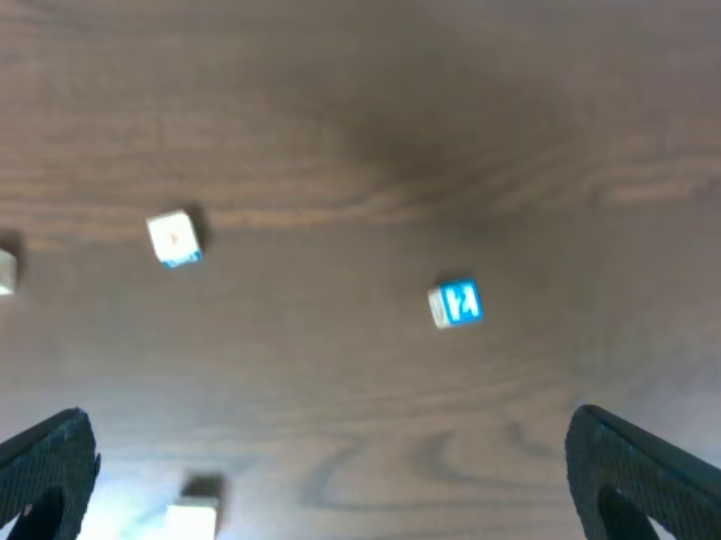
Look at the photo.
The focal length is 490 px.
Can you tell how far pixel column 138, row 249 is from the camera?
38.2 centimeters

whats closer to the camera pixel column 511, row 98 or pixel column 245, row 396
Pixel column 245, row 396

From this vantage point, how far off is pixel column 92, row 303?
36.7 centimeters

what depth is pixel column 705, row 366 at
45.3 centimeters

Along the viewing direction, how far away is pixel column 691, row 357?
45.3 centimeters

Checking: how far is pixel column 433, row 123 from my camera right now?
45.3 centimeters

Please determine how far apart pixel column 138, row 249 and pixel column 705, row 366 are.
50.0 centimeters

